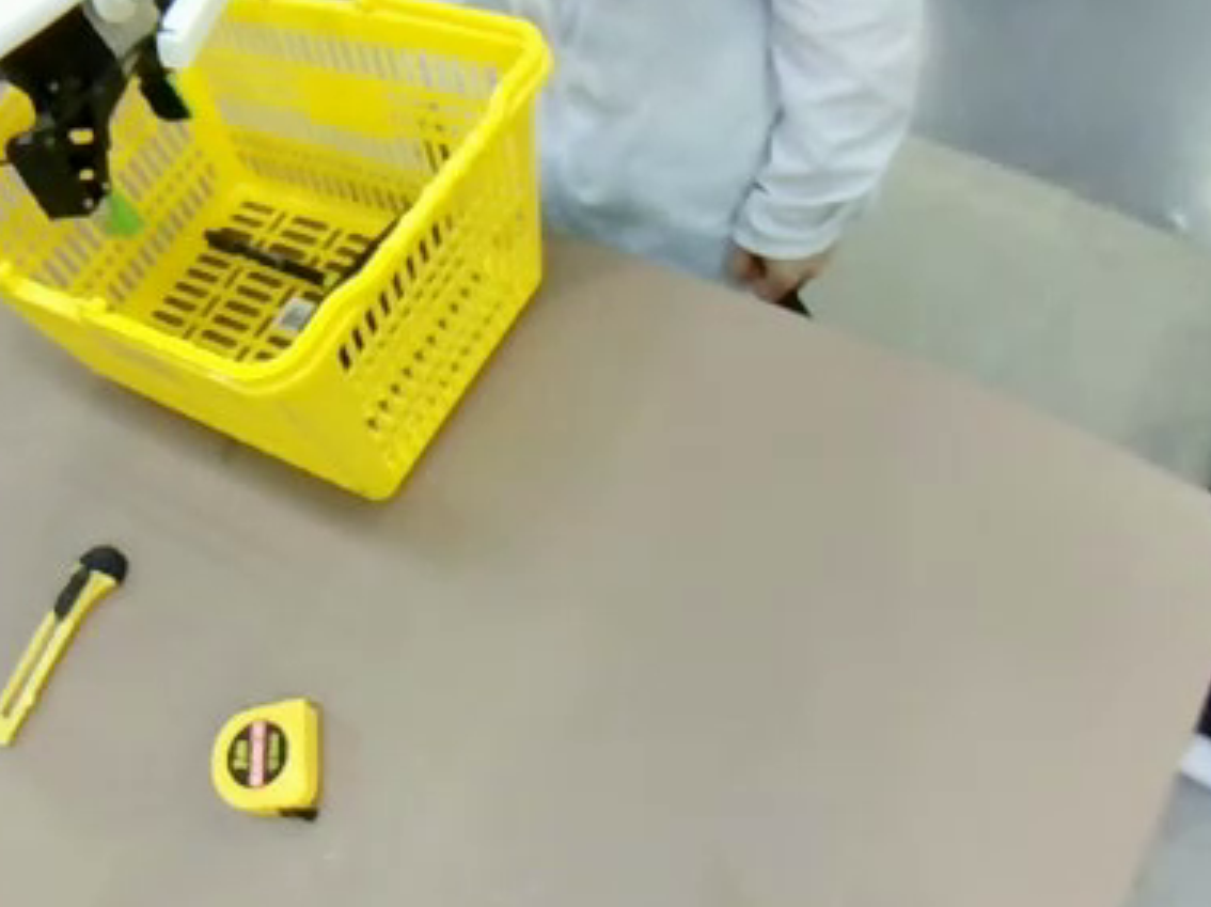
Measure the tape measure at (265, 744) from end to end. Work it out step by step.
Physical span ≈ 5.8 cm
Edge pixels: (265, 706), (265, 812)
Apparent span = 812 - 706 = 106 px
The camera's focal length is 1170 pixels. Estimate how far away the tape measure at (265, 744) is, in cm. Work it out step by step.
Depth = focal length * physical span / apparent span = 1170 * 5.8 / 106 = 64.0 cm
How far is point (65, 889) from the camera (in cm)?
64.7
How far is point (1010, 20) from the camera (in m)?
1.903
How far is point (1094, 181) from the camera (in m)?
1.720
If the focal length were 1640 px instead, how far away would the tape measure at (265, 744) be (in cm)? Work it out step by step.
Depth = focal length * physical span / apparent span = 1640 * 5.8 / 106 = 89.7 cm
